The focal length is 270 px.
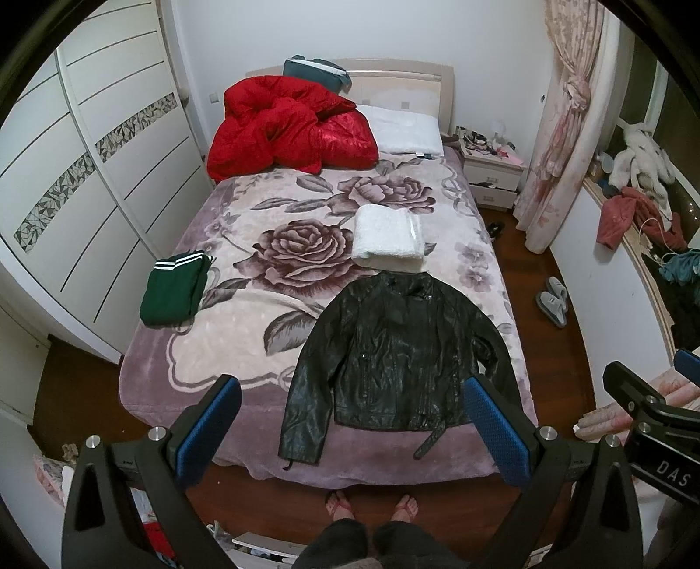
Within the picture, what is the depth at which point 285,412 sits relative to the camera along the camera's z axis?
641 millimetres

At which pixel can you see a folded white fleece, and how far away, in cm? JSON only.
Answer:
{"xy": [389, 238], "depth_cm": 88.6}

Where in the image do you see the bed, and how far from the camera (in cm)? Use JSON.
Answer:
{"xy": [228, 350], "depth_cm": 76.5}

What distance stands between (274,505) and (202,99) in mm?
2691

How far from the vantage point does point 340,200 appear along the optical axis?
118.5 cm

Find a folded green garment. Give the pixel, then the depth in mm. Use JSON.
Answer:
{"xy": [174, 290], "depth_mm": 847}

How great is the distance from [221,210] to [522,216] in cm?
193.3

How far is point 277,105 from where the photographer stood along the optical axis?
115.1 centimetres

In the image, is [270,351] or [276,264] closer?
[270,351]

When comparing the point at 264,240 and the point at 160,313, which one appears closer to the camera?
the point at 160,313

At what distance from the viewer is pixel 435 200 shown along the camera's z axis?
3.807ft

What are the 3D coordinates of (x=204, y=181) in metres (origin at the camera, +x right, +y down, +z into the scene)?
(-1.260, -0.978, 1.871)

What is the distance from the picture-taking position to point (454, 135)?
1.496m

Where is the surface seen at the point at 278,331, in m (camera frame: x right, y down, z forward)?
(-0.228, 0.107, 0.800)

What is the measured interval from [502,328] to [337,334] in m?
0.543

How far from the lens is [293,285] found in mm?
903

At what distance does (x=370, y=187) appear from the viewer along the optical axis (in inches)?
48.12

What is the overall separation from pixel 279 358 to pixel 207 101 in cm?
213.4

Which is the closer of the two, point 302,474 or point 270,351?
point 302,474

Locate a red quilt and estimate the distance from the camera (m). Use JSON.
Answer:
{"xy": [288, 127], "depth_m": 1.167}

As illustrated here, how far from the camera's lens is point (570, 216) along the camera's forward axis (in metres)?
1.214

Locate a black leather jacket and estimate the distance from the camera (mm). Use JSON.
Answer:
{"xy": [393, 355], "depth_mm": 736}
